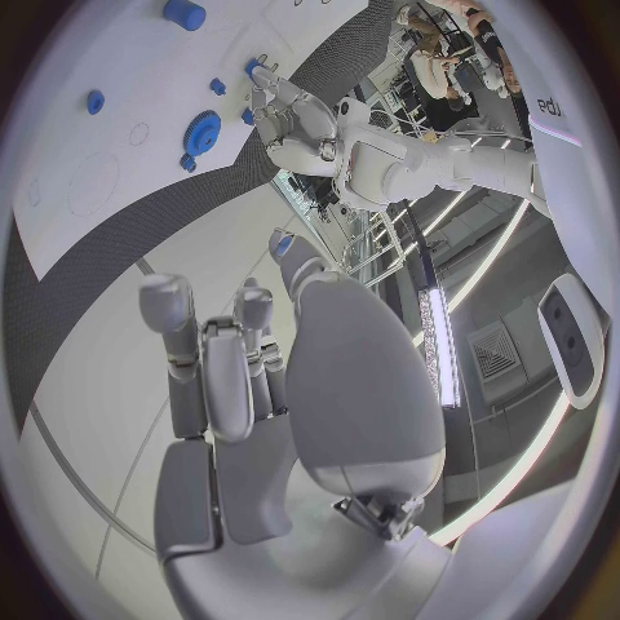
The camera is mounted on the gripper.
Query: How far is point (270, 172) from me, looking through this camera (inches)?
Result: Estimated at 24.7 in.
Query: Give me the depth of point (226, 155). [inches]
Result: 11.6 in or so.
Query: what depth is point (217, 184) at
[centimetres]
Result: 36.4 cm from the camera.
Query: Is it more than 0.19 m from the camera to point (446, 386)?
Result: Yep
